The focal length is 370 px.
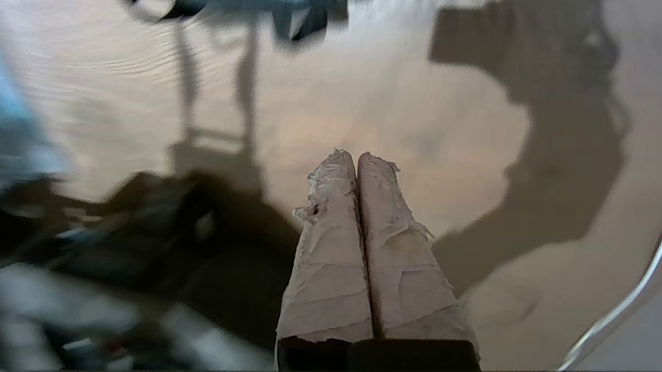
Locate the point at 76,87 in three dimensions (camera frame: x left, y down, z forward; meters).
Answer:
(0.408, -0.158, 0.571)

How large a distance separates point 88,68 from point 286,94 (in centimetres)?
31.5

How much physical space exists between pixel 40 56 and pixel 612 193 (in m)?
0.849

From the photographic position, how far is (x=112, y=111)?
0.582 m

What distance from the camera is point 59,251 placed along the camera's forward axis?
0.465m

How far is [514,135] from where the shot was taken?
46.8 cm

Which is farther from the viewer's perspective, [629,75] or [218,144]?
[218,144]

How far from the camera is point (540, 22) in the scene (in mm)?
392

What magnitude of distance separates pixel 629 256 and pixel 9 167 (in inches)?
40.32

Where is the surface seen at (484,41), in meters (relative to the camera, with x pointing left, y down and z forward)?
(-0.174, -0.163, 0.415)

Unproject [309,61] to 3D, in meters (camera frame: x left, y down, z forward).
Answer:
(0.028, -0.160, 0.469)

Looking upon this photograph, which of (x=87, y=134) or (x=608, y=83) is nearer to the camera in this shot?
(x=608, y=83)

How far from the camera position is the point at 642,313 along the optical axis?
59.3 cm

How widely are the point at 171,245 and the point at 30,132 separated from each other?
0.367m

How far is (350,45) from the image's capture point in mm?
447

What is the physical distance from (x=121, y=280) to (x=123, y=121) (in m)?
0.280

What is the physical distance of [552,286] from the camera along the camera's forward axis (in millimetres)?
601

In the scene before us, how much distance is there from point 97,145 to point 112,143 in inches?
1.37

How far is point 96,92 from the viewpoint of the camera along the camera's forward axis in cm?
56.7

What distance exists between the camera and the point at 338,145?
530mm

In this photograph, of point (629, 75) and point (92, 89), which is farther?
point (92, 89)
